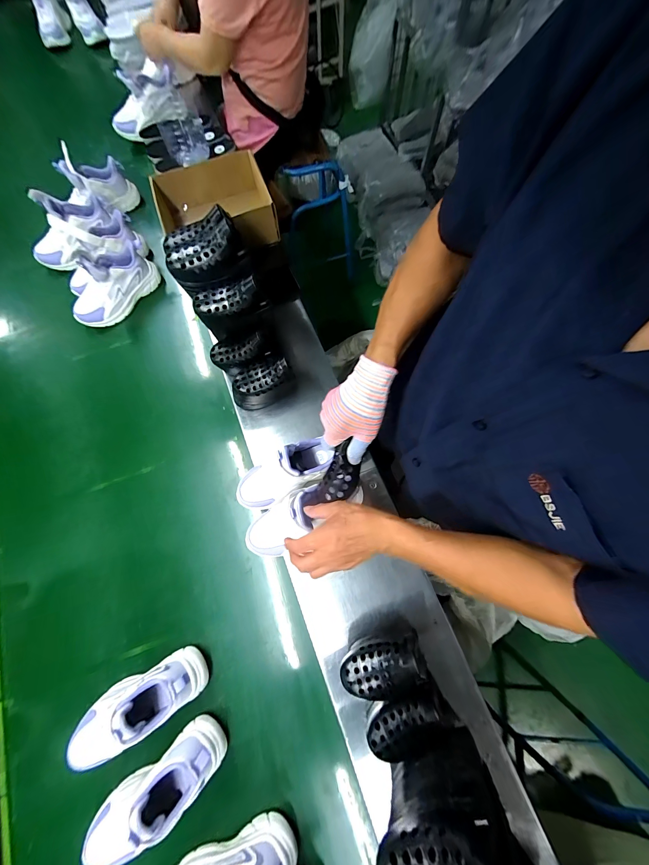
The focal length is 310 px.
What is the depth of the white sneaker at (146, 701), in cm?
49.1
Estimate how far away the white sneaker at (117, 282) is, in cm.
77.0
